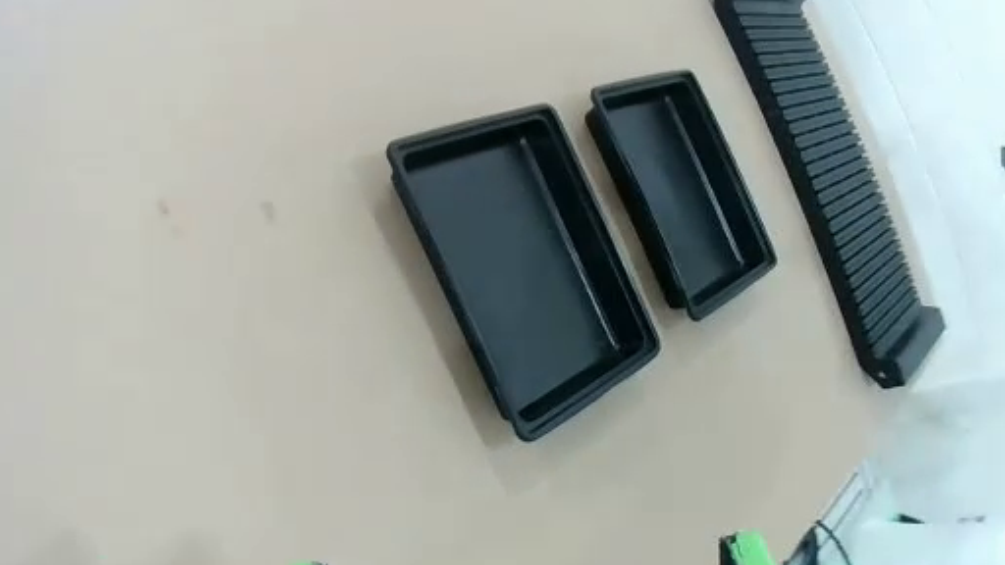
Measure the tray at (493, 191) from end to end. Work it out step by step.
True span ~ 18.8 cm
Edges: (464, 124), (591, 400)
Apparent span = sqrt((591 - 464)**2 + (400 - 124)**2) = 304 px
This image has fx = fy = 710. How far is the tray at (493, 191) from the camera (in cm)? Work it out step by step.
Distance = focal length * true span / apparent span = 710 * 18.8 / 304 = 43.9 cm
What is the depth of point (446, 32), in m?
0.457
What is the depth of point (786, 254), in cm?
66.0
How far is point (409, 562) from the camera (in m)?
0.374
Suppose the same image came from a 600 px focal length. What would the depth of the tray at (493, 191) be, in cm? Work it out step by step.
Distance = focal length * true span / apparent span = 600 * 18.8 / 304 = 37.1 cm
